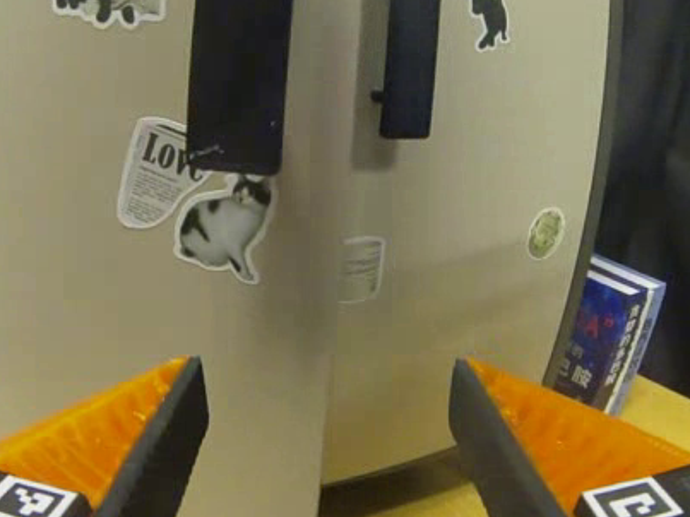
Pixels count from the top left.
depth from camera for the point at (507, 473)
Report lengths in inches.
4.2 in

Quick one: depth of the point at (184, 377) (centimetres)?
14.5 cm

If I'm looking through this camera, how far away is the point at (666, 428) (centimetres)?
57.0 cm

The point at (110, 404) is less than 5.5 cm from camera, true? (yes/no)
no

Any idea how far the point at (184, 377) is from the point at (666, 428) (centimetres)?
64.5 cm

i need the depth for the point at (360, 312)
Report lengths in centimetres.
31.4 cm

